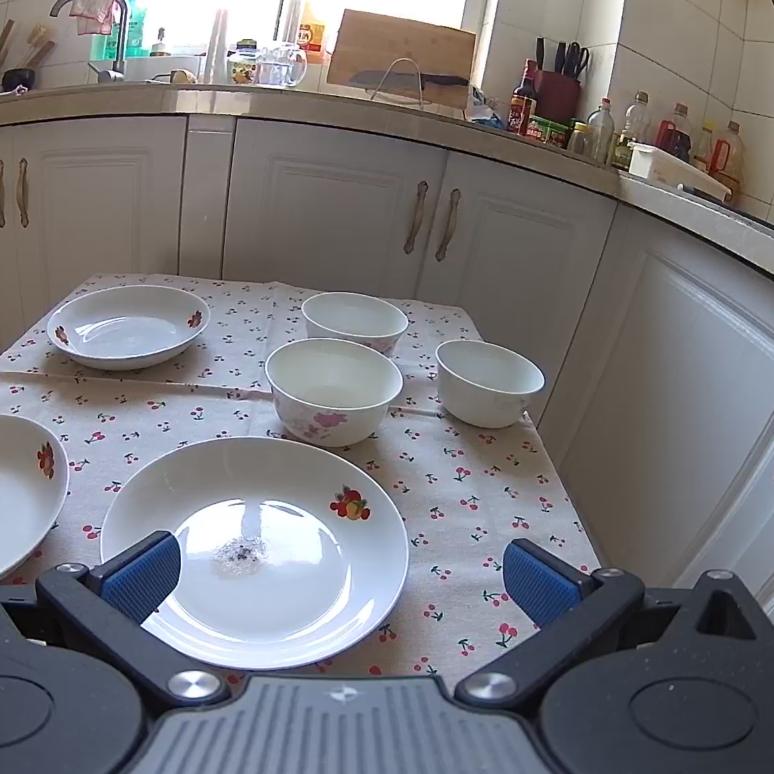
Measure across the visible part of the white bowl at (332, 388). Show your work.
Real size ≈ 10.2 cm
Edge pixels: (267, 378), (388, 404)
Size in pixels = √((388 - 267)² + (404 - 378)²) = 124 px
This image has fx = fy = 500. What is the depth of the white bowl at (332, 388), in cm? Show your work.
Distance = focal length × real size / size in pixels = 500 × 10.2 / 124 = 41.1 cm
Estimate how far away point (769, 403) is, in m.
0.49
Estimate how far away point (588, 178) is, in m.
0.77
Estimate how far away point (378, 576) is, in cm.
28.3
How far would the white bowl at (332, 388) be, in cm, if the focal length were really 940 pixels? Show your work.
Distance = focal length × real size / size in pixels = 940 × 10.2 / 124 = 77.3 cm
